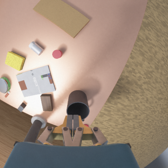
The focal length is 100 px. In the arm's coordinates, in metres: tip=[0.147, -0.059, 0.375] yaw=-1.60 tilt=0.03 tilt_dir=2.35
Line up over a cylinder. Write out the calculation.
Cylinder: pixel (57, 54)
Spot straight below the gripper: (75, 69)
Error right in the image ≈ -0.070 m
Error up in the image ≈ 0.066 m
Image right, in the arm's axes = (cos(yaw), sin(yaw)) = (cos(-1.60), sin(-1.60)) = (-0.029, -1.000)
Image up, in the arm's axes = (-sin(yaw), cos(yaw)) = (1.000, -0.029)
Move = error right × image right + error up × image up = -0.070 × (-0.029, -1.000) + 0.066 × (1.000, -0.029) = (0.068, 0.068) m
New position = tip + move = (0.147, -0.059) + (0.068, 0.068) = (0.215, 0.009) m
Length of the move = √(0.068² + 0.068²) = 0.096 m
Lined up before the move (within 0.02 m)? 0.096 ≥ 0.02, so no
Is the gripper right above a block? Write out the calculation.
Block: pixel (46, 102)
Spot straight below the gripper: (75, 69)
Error right in the image ≈ -0.132 m
Error up in the image ≈ -0.154 m
Image right, in the arm's axes = (cos(yaw), sin(yaw)) = (cos(-1.60), sin(-1.60)) = (-0.029, -1.000)
Image up, in the arm's axes = (-sin(yaw), cos(yaw)) = (1.000, -0.029)
Move = error right × image right + error up × image up = -0.132 × (-0.029, -1.000) + (-0.154) × (1.000, -0.029) = (-0.150, 0.136) m
New position = tip + move = (0.147, -0.059) + (-0.150, 0.136) = (-0.003, 0.077) m
Length of the move = √((-0.150)² + 0.136²) = 0.202 m
Lined up (within 0.02 m)? 0.202 ≥ 0.02, so no
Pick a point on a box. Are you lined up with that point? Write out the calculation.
Box: pixel (62, 15)
Spot straight below the gripper: (75, 69)
Error right in the image ≈ -0.054 m
Error up in the image ≈ 0.225 m
Image right, in the arm's axes = (cos(yaw), sin(yaw)) = (cos(-1.60), sin(-1.60)) = (-0.029, -1.000)
Image up, in the arm's axes = (-sin(yaw), cos(yaw)) = (1.000, -0.029)
Move = error right × image right + error up × image up = -0.054 × (-0.029, -1.000) + 0.225 × (1.000, -0.029) = (0.227, 0.047) m
New position = tip + move = (0.147, -0.059) + (0.227, 0.047) = (0.374, -0.012) m
Length of the move = √(0.227² + 0.047²) = 0.232 m
Lined up (within 0.02 m)? 0.232 ≥ 0.02, so no
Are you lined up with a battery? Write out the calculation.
Battery: pixel (36, 48)
Spot straight below the gripper: (75, 69)
Error right in the image ≈ -0.160 m
Error up in the image ≈ 0.093 m
Image right, in the arm's axes = (cos(yaw), sin(yaw)) = (cos(-1.60), sin(-1.60)) = (-0.029, -1.000)
Image up, in the arm's axes = (-sin(yaw), cos(yaw)) = (1.000, -0.029)
Move = error right × image right + error up × image up = -0.160 × (-0.029, -1.000) + 0.093 × (1.000, -0.029) = (0.098, 0.157) m
New position = tip + move = (0.147, -0.059) + (0.098, 0.157) = (0.245, 0.098) m
Length of the move = √(0.098² + 0.157²) = 0.185 m
Lined up (within 0.02 m)? 0.185 ≥ 0.02, so no
